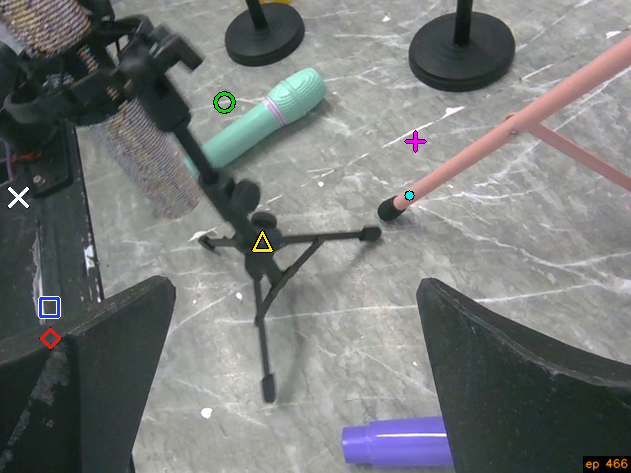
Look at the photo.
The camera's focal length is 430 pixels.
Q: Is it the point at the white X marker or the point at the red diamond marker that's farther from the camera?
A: the point at the white X marker
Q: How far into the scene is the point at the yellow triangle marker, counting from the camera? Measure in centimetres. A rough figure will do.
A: 32 centimetres
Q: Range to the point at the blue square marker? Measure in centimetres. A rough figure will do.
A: 44 centimetres
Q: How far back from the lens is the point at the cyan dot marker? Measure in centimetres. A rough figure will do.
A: 37 centimetres
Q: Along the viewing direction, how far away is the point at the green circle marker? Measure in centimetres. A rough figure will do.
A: 54 centimetres
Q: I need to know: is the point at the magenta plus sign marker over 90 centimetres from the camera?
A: no
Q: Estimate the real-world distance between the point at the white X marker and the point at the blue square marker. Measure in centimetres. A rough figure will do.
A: 18 centimetres
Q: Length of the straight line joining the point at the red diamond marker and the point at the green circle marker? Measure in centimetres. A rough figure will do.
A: 49 centimetres
